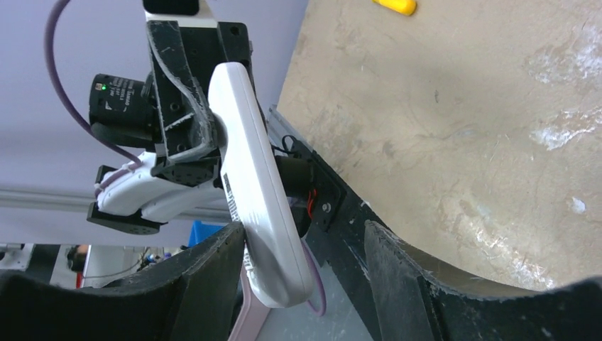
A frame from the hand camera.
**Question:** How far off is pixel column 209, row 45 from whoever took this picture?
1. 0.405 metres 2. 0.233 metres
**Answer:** 2.

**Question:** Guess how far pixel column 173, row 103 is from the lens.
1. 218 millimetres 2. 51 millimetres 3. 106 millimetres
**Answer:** 1.

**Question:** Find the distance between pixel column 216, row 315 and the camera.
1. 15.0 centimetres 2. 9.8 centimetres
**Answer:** 2.

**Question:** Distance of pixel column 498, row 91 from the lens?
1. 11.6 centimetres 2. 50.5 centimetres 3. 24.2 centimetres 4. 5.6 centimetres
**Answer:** 3.

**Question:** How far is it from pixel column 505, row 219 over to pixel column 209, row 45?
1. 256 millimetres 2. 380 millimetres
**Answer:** 1.

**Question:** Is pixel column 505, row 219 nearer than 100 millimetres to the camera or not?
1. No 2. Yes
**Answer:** 1.

